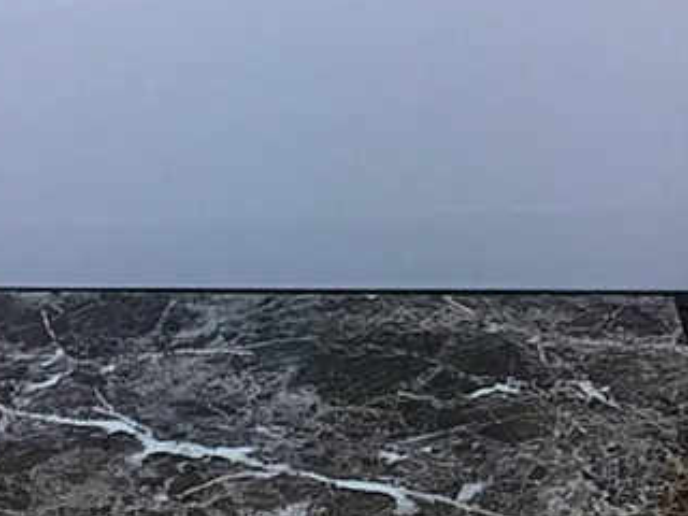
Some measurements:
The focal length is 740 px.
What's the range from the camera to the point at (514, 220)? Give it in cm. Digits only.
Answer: 46.0
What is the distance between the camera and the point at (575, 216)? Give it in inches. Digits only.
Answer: 17.8
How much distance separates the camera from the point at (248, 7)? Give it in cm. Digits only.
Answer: 42.3
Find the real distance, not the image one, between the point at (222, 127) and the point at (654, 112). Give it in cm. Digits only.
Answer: 26.9
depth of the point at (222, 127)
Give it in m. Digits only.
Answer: 0.462
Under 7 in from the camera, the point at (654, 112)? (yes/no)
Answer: no
